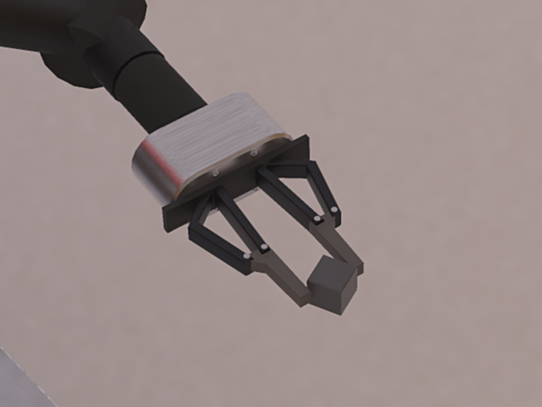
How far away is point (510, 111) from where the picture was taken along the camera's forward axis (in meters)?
2.614

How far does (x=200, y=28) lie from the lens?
274.7 centimetres

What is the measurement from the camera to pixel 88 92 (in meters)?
2.662

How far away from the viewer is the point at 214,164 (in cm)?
136.7

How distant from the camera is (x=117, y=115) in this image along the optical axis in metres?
2.629

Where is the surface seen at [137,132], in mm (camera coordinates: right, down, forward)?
(-184, -98, 2605)

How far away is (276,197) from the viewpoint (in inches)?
54.34

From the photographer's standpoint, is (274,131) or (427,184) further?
(427,184)

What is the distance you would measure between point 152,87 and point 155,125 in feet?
0.099

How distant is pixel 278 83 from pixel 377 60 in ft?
0.485

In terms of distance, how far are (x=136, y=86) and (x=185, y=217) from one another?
0.123 m

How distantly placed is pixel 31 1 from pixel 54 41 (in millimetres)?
39

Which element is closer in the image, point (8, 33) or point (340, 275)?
point (340, 275)

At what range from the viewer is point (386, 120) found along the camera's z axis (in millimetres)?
2608

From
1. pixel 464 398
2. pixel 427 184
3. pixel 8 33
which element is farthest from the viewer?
pixel 427 184

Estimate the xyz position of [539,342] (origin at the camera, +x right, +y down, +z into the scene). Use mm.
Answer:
(332, 172, 2339)

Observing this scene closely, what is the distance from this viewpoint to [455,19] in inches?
108.07

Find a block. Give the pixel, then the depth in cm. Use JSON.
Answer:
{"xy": [332, 284], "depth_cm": 130.5}
